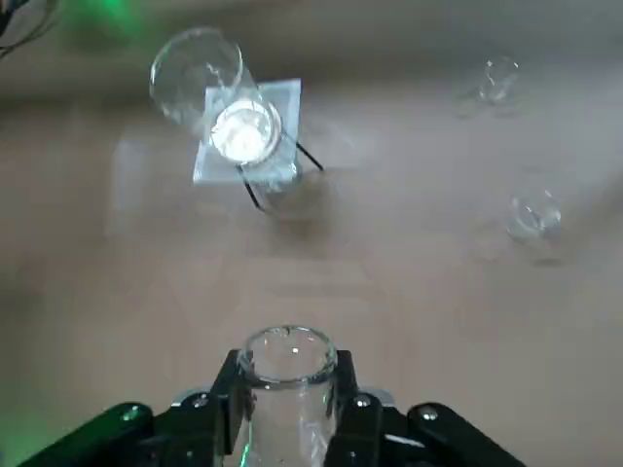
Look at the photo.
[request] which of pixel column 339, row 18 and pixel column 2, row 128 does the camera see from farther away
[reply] pixel column 2, row 128
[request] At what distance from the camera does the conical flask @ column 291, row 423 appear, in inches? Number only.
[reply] 5.1
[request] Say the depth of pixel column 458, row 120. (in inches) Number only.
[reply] 21.0
